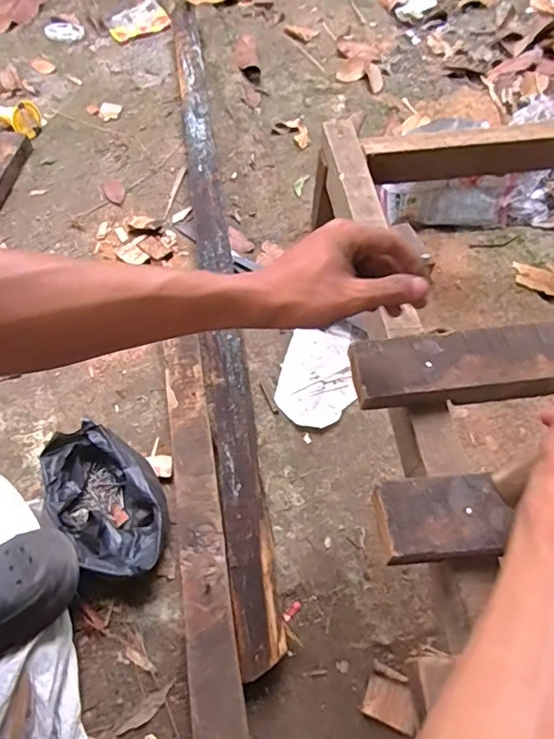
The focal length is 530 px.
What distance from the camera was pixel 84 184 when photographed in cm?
106.3

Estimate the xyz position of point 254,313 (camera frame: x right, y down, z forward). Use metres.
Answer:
(-0.017, -0.039, 0.372)

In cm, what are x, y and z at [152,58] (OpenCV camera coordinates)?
(-31.8, -78.5, 130.6)

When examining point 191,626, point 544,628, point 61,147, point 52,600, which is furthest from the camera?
point 61,147

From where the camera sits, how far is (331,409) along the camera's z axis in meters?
0.818

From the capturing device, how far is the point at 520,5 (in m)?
1.439

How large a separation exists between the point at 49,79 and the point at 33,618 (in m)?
1.228

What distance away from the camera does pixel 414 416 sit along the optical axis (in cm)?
50.4

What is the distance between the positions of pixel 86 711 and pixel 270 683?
220mm

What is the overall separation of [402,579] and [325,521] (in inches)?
4.66

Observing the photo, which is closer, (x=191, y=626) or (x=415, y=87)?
(x=191, y=626)

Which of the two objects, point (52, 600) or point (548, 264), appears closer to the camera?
point (52, 600)

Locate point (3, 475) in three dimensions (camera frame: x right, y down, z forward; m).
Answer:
(-0.396, 0.153, 0.730)

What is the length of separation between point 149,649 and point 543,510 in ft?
1.757

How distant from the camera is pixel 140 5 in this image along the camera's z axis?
1427 millimetres

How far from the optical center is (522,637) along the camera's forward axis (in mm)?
255

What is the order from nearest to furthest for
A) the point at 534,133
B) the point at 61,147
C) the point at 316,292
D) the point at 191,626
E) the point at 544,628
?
the point at 544,628 → the point at 316,292 → the point at 191,626 → the point at 534,133 → the point at 61,147

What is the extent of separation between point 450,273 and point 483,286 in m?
0.059

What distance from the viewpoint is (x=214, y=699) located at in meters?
0.589

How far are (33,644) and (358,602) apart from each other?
0.394m

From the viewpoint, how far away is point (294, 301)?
37.8 centimetres

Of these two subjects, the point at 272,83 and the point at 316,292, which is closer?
the point at 316,292

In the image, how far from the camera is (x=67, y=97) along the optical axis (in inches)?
47.85
